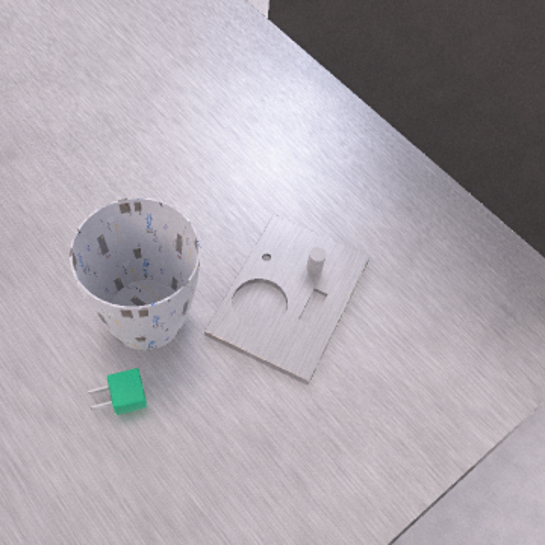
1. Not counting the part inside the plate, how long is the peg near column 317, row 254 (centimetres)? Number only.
2.3
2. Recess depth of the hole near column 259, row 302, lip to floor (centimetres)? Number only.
0.7
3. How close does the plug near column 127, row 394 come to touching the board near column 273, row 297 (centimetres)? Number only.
6.1
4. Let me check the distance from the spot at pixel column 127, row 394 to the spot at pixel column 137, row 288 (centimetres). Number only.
9.9
